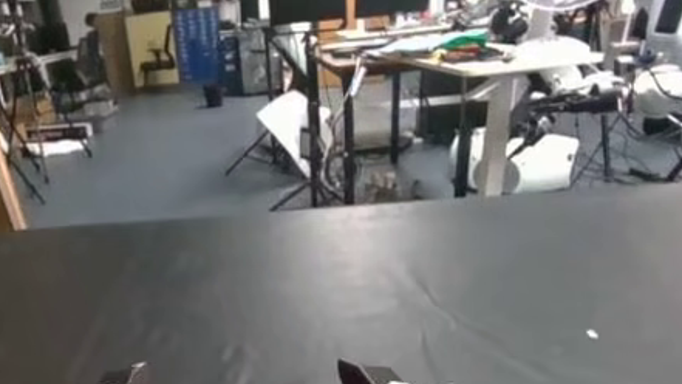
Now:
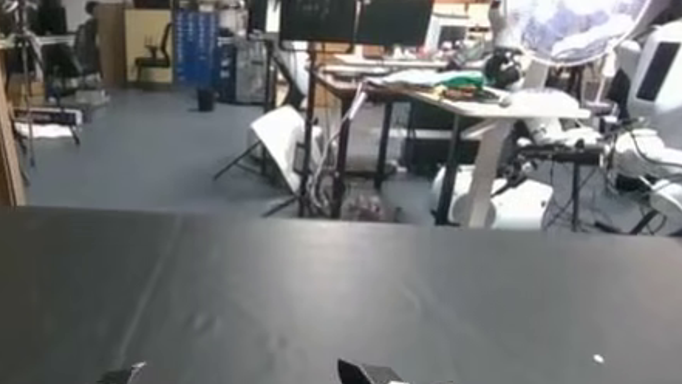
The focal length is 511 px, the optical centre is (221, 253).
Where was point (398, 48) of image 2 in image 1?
[400, 16]
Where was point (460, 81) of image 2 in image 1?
[460, 41]
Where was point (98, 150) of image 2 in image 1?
[110, 160]
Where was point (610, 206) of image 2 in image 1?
[643, 151]
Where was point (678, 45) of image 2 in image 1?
out of view
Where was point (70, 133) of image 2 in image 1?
[81, 147]
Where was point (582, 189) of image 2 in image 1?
[611, 137]
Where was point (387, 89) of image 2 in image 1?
[386, 60]
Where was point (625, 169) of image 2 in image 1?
[649, 111]
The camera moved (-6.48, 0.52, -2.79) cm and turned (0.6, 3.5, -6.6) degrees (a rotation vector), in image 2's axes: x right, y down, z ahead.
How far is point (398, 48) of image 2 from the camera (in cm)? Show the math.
Same point in image 1: (400, 16)
Lens distortion: small
Corrected for the turn = (400, 16) rotated by (-0.6, -3.5, 6.6) degrees = (390, 47)
Disparity in x = 390 - 398 = -8 px, too small to triangulate
Estimated depth ≈ 365.8 cm
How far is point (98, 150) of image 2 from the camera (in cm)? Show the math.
Same point in image 1: (110, 160)
Lens distortion: small
Corrected for the turn = (110, 160) rotated by (-0.6, -3.5, 6.6) degrees = (89, 150)
Disparity in x = 89 - 98 = -9 px, too small to triangulate
Estimated depth ≈ 411.7 cm
